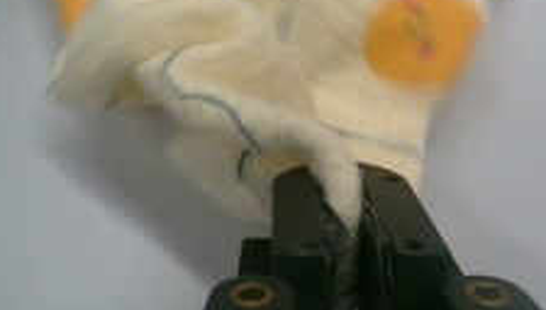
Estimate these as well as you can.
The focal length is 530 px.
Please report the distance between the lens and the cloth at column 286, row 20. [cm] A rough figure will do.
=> 17 centimetres.
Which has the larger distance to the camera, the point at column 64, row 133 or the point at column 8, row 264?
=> The point at column 64, row 133.
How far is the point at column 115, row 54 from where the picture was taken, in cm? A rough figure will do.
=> 14 centimetres.
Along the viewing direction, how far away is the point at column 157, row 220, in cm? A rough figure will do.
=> 16 centimetres.
